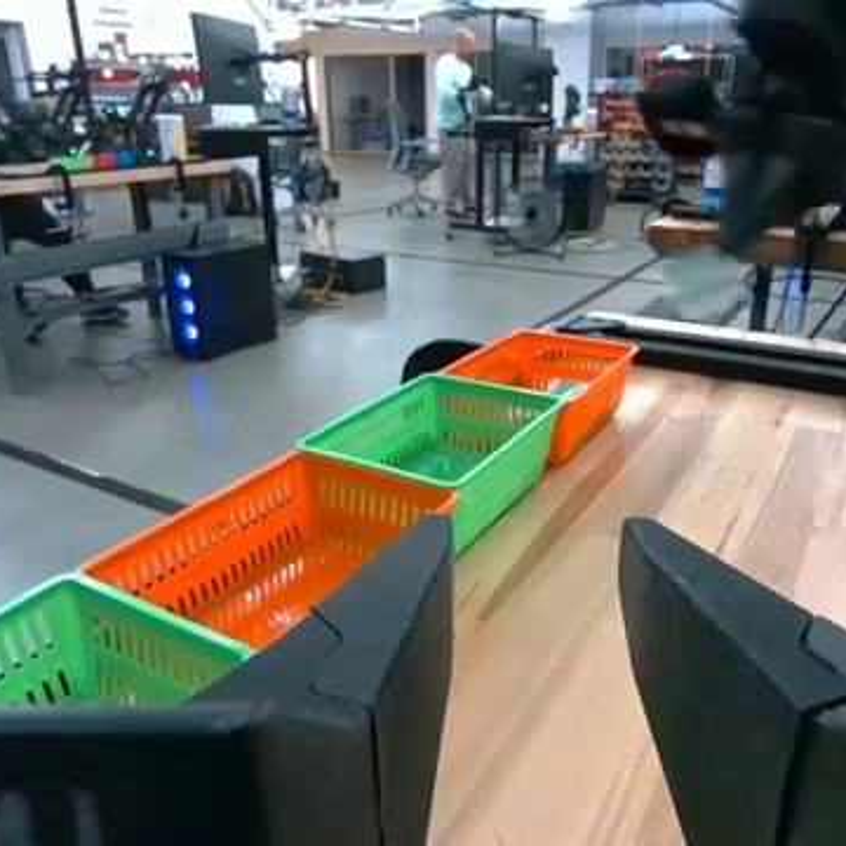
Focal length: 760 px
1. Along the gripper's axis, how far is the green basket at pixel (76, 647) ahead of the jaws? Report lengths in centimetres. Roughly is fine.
17 cm
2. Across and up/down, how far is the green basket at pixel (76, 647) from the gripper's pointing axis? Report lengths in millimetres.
left: 182 mm and down: 141 mm
